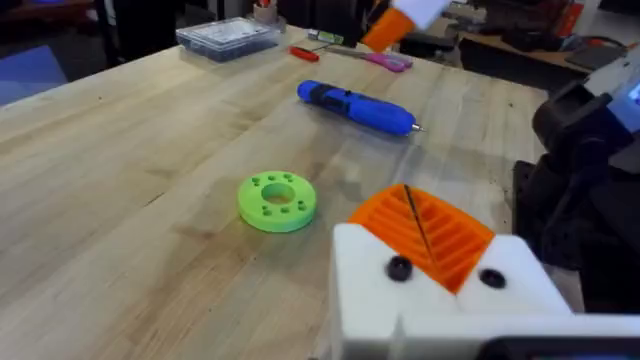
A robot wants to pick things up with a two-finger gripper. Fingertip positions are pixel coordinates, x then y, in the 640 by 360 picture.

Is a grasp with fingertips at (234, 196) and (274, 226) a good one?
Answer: No

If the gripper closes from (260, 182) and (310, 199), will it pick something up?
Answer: No

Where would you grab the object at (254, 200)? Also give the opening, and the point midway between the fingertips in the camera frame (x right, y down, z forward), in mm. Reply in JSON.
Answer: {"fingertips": [[226, 222], [278, 201]], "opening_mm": 65, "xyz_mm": [-70, 31, 404]}

